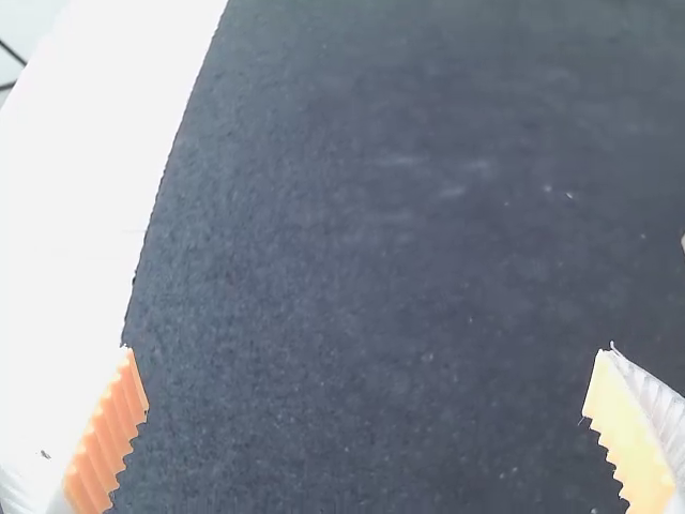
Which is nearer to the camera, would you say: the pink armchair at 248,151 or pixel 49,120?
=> No pink armchair in view, so I can't say.
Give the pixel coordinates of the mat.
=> 407,213
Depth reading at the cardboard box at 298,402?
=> I don't see a cardboard box.
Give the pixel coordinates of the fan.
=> I can't see the fan here.
